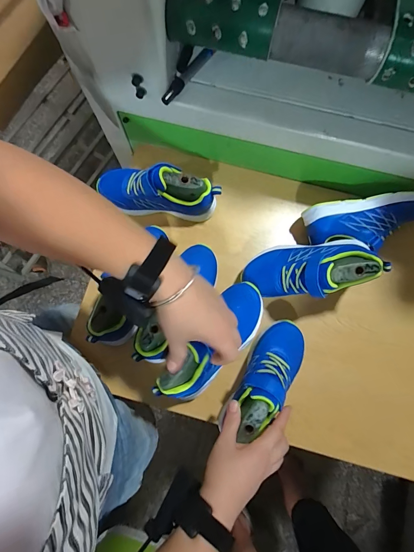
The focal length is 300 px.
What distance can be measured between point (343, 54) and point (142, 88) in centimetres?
28.3

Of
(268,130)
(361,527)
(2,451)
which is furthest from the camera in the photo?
(361,527)

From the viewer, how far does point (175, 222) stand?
22.57 inches

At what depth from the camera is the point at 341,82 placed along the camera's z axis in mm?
483

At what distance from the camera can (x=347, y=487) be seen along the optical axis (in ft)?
3.94

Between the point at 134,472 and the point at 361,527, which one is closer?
the point at 134,472

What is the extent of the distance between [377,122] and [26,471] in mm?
599

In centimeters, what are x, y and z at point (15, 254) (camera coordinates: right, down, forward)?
(-82.1, -9.0, 127.8)

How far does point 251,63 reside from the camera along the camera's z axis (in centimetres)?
48.4

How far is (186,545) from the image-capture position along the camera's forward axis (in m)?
0.33

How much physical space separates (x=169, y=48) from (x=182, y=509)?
0.63 meters

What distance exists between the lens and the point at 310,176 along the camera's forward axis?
56.7 centimetres

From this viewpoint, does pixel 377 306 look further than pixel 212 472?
Yes

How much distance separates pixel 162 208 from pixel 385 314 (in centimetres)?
44.5

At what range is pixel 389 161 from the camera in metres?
0.48

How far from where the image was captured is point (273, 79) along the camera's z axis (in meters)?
0.48

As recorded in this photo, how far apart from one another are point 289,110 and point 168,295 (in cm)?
36.9

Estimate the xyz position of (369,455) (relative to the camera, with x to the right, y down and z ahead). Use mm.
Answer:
(261, 289, 480)

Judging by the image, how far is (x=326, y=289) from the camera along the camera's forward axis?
1.472 ft

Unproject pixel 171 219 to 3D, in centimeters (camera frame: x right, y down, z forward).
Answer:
(-6.8, -10.8, 57.5)

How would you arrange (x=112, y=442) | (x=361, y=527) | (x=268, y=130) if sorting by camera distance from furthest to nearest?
1. (x=361, y=527)
2. (x=268, y=130)
3. (x=112, y=442)

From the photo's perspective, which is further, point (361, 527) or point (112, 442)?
point (361, 527)

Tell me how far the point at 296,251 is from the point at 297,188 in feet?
0.53
